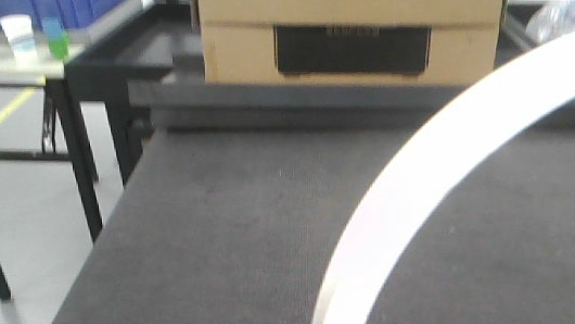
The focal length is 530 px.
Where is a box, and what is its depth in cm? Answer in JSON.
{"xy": [275, 26], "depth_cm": 83.5}
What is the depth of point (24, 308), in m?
1.635
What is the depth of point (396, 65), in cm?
87.2
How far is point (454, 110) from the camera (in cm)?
9.7
